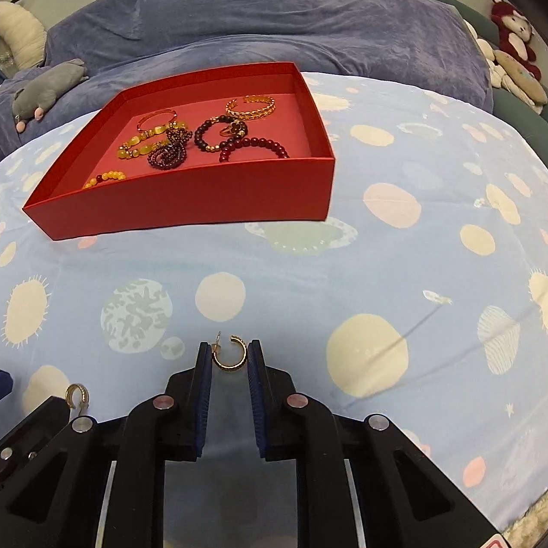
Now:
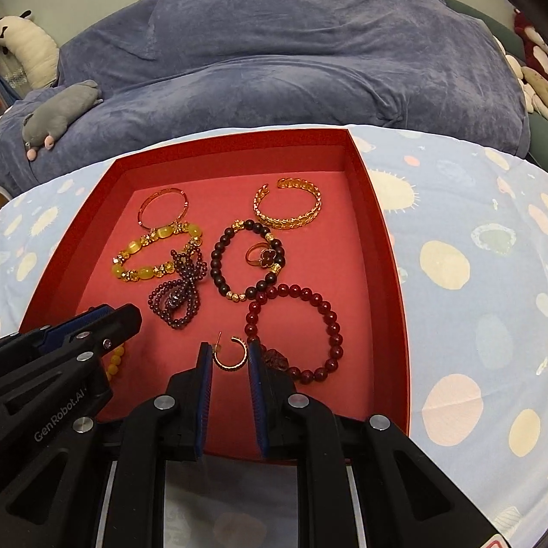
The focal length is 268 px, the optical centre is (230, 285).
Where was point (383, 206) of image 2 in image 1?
[320, 106]
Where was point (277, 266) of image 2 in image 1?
[242, 132]
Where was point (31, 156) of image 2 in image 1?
[20, 128]
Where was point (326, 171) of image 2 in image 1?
[280, 94]
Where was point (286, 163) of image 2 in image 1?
[250, 88]
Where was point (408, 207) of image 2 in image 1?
[343, 109]
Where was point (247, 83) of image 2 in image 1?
[224, 56]
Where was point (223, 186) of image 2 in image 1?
[203, 105]
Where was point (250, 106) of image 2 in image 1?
hidden
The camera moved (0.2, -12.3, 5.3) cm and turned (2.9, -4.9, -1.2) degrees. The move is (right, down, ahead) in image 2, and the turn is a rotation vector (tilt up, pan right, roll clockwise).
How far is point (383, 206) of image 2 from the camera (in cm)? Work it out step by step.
Match in image 1: (320, 106)
Lens distortion: too large to triangulate
Depth by eye ≈ 19.5 cm
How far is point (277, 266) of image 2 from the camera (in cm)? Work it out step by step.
Match in image 1: (242, 132)
Lens distortion: too large to triangulate
Depth by eye ≈ 18.0 cm
